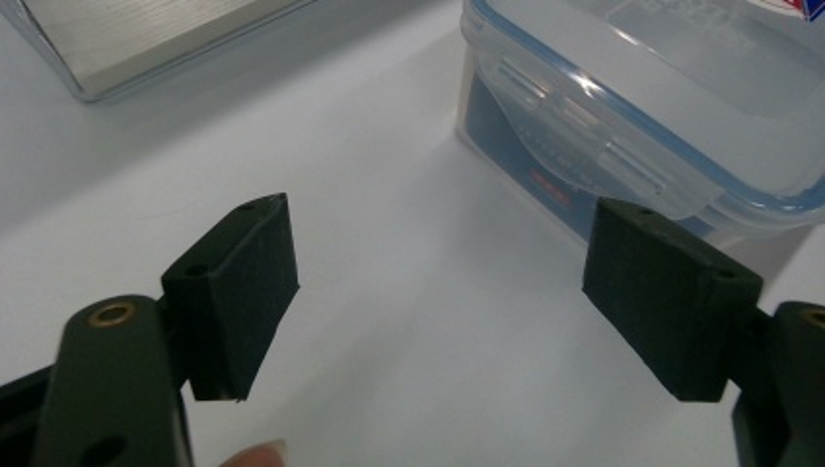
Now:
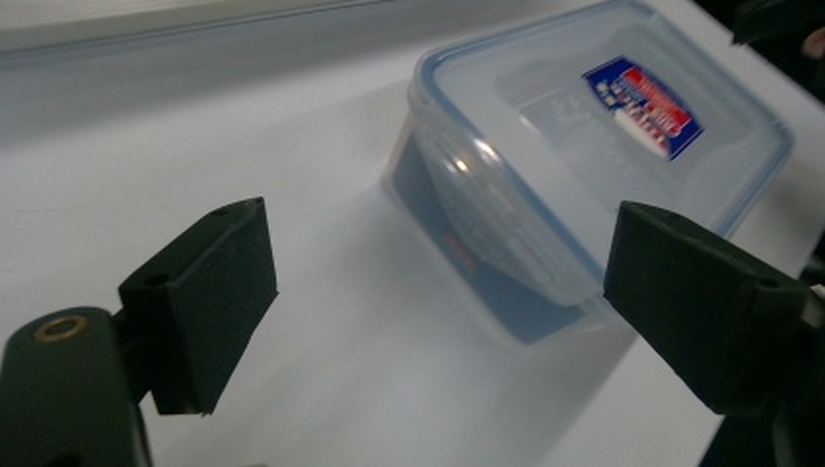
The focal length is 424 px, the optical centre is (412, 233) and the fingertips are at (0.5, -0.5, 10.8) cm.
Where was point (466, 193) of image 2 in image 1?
[541, 117]
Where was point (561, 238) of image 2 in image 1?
[661, 141]
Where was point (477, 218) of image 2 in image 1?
[560, 143]
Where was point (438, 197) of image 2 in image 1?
[514, 131]
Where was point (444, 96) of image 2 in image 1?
[499, 15]
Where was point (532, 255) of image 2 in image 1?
[629, 170]
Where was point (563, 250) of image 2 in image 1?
[666, 154]
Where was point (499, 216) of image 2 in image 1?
[582, 134]
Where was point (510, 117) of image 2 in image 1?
[586, 21]
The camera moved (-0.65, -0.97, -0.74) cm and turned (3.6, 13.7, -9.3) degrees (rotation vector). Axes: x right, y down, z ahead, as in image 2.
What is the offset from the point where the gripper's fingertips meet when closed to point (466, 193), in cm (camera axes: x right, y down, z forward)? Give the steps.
Match in image 1: (541, 117)
Lens distortion: small
Without the rotation = (541, 117) rotated by (-3.6, -13.7, 9.3) degrees = (449, 163)
Parallax in y = 163 - 193 = -30 px
Pixels from centre = 163 - 233 = -70 px
Depth = (focal length · move down - pixels from centre · move ahead) / parallax = (424 · (-0.97) - (-70) · (-0.74)) / (-30) = (-411.28 - 51.8) / (-30) = -463.08 / (-30) = 15.4 cm
Right of the camera = (x - centre x) · depth / focal length = (466 - 412) · 15.4 / 424 = 2.0 cm
Down from the camera = (y - centre y) · depth / focal length = (193 - 233) · 15.4 / 424 = -1.5 cm
Offset = (right, down, depth) - fingertips = (2.0, -1.5, 15.4) - (0.5, -0.5, 10.8) = (1.5, -1.0, 4.6) cm
Between the fingers? no
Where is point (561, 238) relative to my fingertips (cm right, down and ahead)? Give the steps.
Match in image 1: (661, 141)
Lens distortion: small
Without the rotation = (661, 141) rotated by (-3.6, -13.7, 9.3) degrees = (546, 206)
Parallax in y = 206 - 238 = -32 px
Pixels from centre = 206 - 233 = -27 px
Depth = (focal length · move down - pixels from centre · move ahead) / parallax = (424 · (-0.97) - (-27) · (-0.74)) / (-32) = (-411.28 - 19.98) / (-32) = -431.26 / (-32) = 13.5 cm
Right of the camera = (x - centre x) · depth / focal length = (561 - 412) · 13.5 / 424 = 4.7 cm
Down from the camera = (y - centre y) · depth / focal length = (238 - 233) · 13.5 / 424 = 0.2 cm
Offset = (right, down, depth) - fingertips = (4.7, 0.2, 13.5) - (0.5, -0.5, 10.8) = (4.2, 0.7, 2.7) cm
Between the fingers? no
